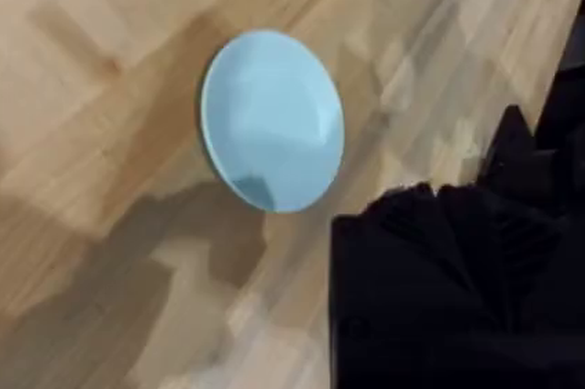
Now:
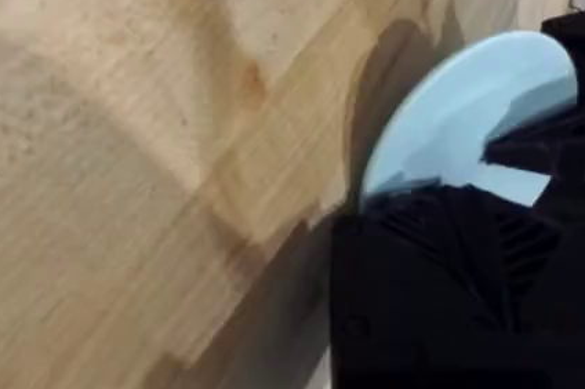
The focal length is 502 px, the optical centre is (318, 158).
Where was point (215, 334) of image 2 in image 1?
[96, 194]
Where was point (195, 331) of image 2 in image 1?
[80, 188]
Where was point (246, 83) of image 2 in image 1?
[105, 65]
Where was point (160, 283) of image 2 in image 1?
[52, 156]
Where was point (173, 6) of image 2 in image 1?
[49, 29]
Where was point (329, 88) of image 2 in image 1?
[181, 73]
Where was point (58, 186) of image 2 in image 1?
out of view
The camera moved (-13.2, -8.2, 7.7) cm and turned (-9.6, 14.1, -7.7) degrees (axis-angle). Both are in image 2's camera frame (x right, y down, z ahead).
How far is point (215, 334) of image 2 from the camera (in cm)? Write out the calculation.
In image 1: (96, 194)
Lens distortion: small
Without the rotation = (96, 194) rotated by (9.6, -14.1, 7.7) degrees = (-73, 64)
Disparity in x = -73 − 215 = -288 px
Pixels from centre = -73 − 318 = -391 px
Depth = (focal length × move right − pixels from centre × move ahead) / disparity = (502 × (-13.2) − (-391) × 7.7) / (-288) = (-6626.4 − (-3010.7)) / (-288) = -3615.7 / (-288) = 12.6 cm
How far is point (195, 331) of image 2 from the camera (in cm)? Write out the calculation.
In image 1: (80, 188)
Lens distortion: small
Without the rotation = (80, 188) rotated by (9.6, -14.1, 7.7) degrees = (-95, 54)
Disparity in x = -95 − 195 = -290 px
Pixels from centre = -95 − 318 = -413 px
Depth = (focal length × move right − pixels from centre × move ahead) / disparity = (502 × (-13.2) − (-413) × 7.7) / (-290) = (-6626.4 − (-3180.1)) / (-290) = -3446.3 / (-290) = 11.9 cm
